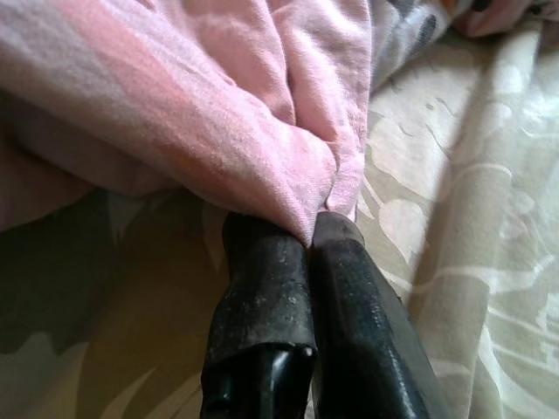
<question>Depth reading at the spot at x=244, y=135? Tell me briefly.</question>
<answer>Approximately 6 cm.</answer>
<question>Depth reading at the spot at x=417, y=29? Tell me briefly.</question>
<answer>Approximately 15 cm.</answer>
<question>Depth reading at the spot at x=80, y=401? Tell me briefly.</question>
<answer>Approximately 10 cm.</answer>
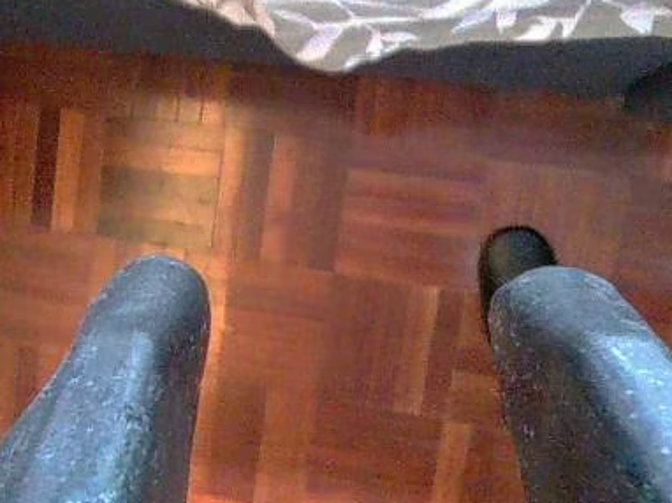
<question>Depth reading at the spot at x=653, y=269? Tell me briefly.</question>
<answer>Approximately 69 cm.</answer>
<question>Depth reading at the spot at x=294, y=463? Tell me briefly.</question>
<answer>Approximately 74 cm.</answer>
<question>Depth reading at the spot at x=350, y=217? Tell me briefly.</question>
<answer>Approximately 71 cm.</answer>
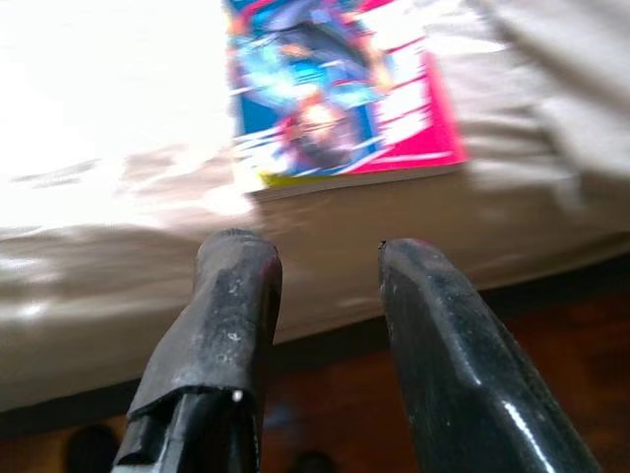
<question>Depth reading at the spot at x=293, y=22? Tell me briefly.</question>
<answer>Approximately 30 cm.</answer>
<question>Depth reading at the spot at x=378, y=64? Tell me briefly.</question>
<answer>Approximately 28 cm.</answer>
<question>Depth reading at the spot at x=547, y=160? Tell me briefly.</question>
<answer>Approximately 26 cm.</answer>
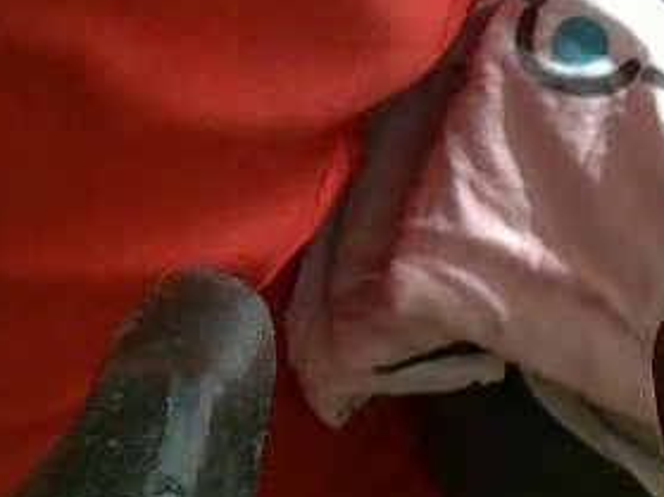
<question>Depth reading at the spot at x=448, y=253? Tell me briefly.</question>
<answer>Approximately 45 cm.</answer>
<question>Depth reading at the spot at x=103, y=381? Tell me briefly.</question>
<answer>Approximately 8 cm.</answer>
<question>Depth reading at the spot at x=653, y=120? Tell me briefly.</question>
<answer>Approximately 40 cm.</answer>
